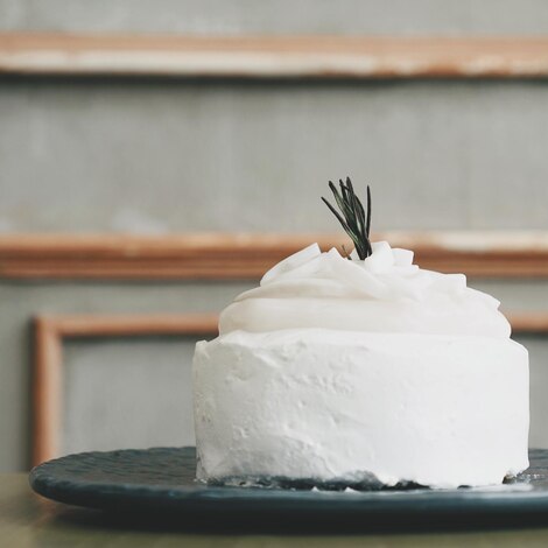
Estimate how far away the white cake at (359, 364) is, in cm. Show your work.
Opposite edges: (193, 364), (528, 364)
Real size ~ 12.5 cm
Size in the image = 528 - 193 = 335 px
Focal length ~ 1760 px
Distance from the camera = focal length * real size / size in the image = 1760 * 12.5 / 335 = 65.7 cm
